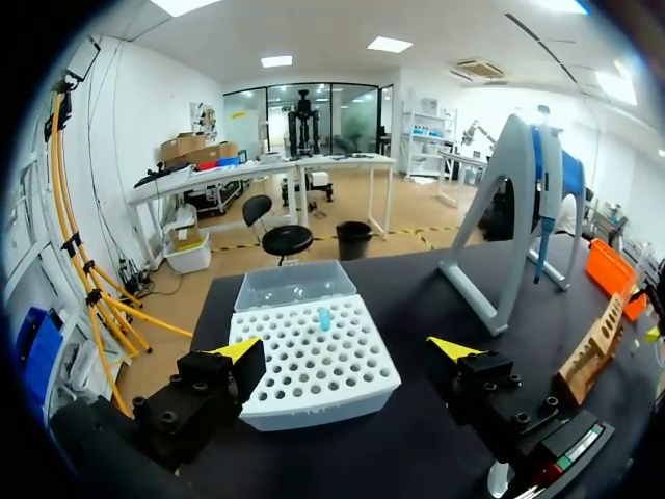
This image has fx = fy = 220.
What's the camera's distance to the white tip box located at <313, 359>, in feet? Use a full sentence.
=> The white tip box located at <313, 359> is at a depth of 0.5 feet.
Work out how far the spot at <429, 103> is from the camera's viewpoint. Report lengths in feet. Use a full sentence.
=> In camera coordinates, the spot at <429, 103> has a depth of 11.3 feet.
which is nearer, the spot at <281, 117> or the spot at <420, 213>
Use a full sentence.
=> Of the spot at <281, 117> and the spot at <420, 213>, the lower depth value goes to the spot at <420, 213>.
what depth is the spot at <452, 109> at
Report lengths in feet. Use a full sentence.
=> The spot at <452, 109> appears at a camera distance of 12.0 feet.
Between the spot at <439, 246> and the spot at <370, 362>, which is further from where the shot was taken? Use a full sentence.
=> Of the two, the spot at <370, 362> and the spot at <439, 246>, the farther is the spot at <439, 246>.
